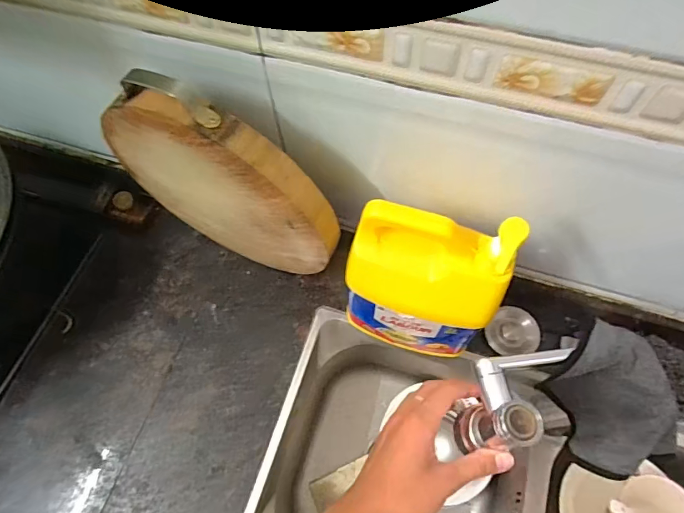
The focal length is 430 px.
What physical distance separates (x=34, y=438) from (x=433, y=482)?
63.7 centimetres

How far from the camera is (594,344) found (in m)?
0.421

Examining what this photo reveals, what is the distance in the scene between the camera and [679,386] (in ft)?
2.044

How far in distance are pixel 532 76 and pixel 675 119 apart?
0.409 ft

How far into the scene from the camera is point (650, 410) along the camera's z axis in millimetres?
420

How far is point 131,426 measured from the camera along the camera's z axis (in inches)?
26.74

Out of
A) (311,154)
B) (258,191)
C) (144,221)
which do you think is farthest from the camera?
(144,221)

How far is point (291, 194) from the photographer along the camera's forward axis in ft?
1.620

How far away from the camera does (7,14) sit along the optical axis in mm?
765

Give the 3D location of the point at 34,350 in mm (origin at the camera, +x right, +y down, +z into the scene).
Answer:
(-505, 154, 711)

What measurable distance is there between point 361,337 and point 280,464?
23.4 cm

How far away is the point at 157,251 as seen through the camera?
2.624 feet

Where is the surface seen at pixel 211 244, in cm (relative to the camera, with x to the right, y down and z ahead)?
(-24.1, -2.3, 79.7)

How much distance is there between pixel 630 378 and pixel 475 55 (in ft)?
1.122

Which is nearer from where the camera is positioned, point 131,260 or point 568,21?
point 568,21

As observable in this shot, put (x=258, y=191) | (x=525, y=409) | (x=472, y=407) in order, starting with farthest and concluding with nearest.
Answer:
(x=258, y=191)
(x=472, y=407)
(x=525, y=409)

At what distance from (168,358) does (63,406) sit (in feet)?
0.569

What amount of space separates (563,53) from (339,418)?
2.326 ft

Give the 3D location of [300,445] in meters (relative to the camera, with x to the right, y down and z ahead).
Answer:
(-0.074, 0.334, 0.765)

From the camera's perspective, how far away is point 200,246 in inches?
31.35

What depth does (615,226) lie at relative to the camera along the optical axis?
843 mm

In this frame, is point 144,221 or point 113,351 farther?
point 144,221

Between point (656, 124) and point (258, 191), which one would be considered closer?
point (656, 124)
